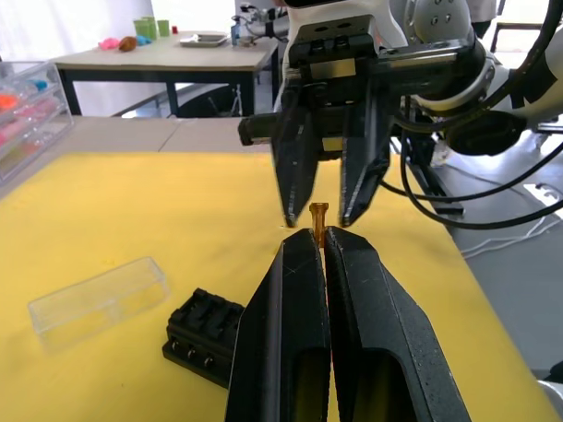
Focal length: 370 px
Looking through the camera, the fuse box near x=204, y=333 is about 22.0cm away.
In the real scene, the fuse box near x=204, y=333 and the point at x=120, y=310 are separated by 8.2cm, point to point.
The direct distance between the point at x=123, y=49 and the point at x=285, y=75 works out to 153.6cm.
By my estimate, the point at x=208, y=298 is 24.4cm from the camera.
A straight line from the point at x=502, y=76 to the point at x=270, y=274 would be 29.9cm long.
The range from the camera to the point at x=483, y=75 is 26.7cm.
The point at x=285, y=75 appears at a camera distance of 17.2cm.
